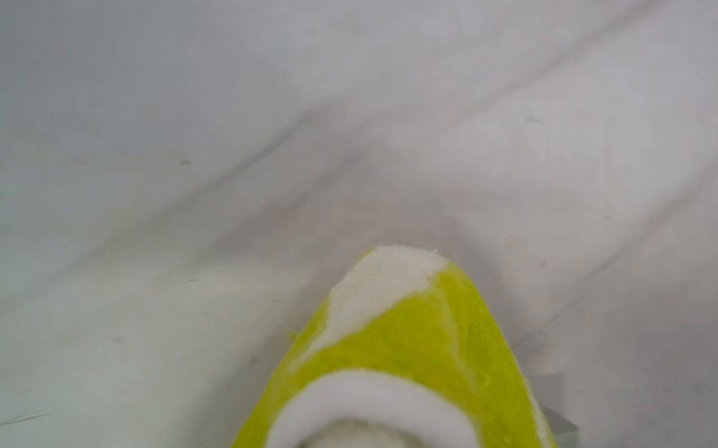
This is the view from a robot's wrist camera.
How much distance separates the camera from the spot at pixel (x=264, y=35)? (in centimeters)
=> roughly 16.8 centimeters
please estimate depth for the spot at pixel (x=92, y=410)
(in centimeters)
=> roughly 15.0 centimeters
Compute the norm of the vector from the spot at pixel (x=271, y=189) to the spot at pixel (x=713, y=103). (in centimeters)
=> roughly 22.5 centimeters
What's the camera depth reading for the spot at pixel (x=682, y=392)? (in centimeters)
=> roughly 17.6 centimeters
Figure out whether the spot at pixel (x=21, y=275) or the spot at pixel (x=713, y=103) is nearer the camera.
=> the spot at pixel (x=21, y=275)
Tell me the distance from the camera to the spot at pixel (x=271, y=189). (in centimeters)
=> roughly 16.3 centimeters
